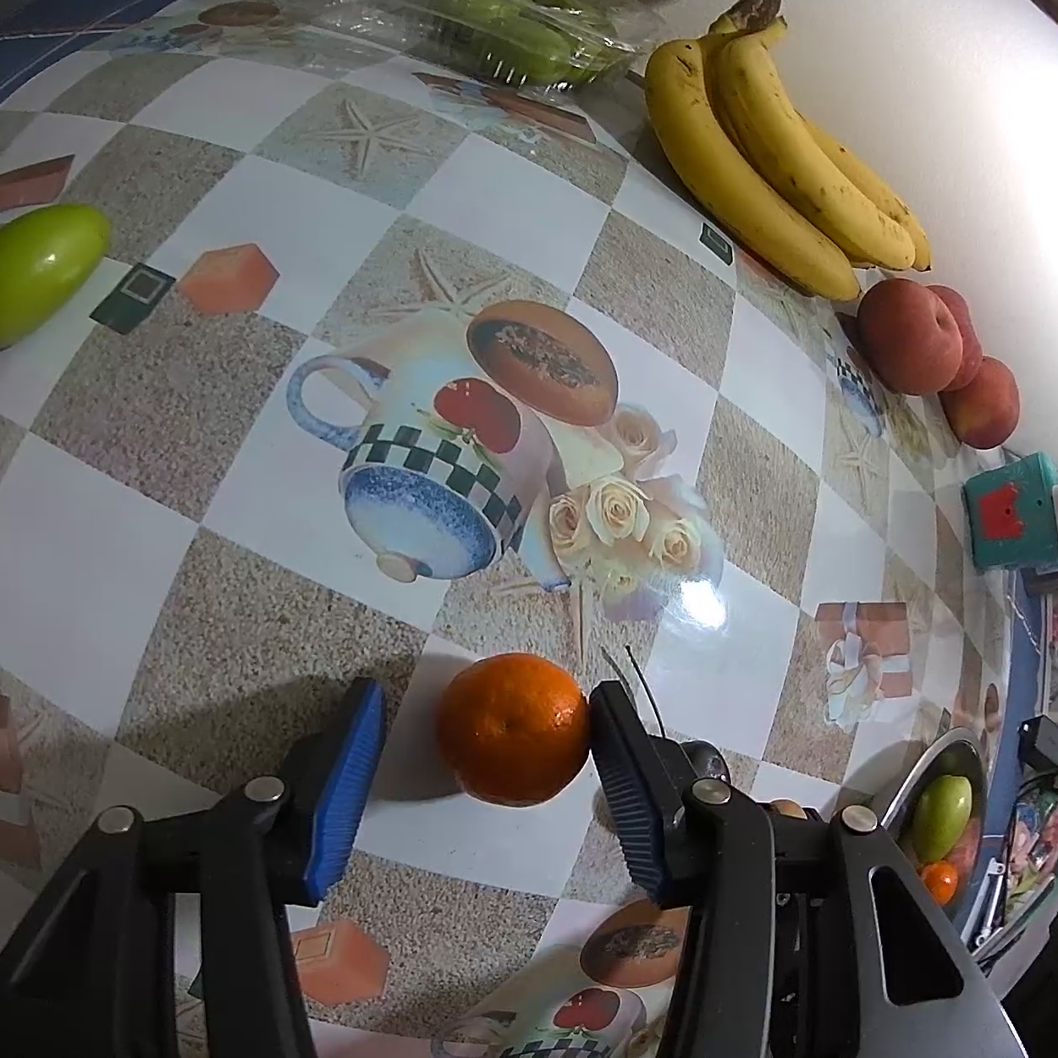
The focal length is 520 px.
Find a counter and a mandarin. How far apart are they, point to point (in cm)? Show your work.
Counter: pixel (75, 568), depth ≈ 10.6 cm
Mandarin: pixel (513, 729), depth ≈ 10.6 cm
Difference across the image ≈ 11.8 cm
Depth difference = 10.6 − 10.6 = 0.0 cm
Distance = √(difference across the image² + depth difference²) = √(11.8² + 0.0²) = 11.8 cm
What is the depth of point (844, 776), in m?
0.18
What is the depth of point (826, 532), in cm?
19.1
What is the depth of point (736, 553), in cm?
17.1
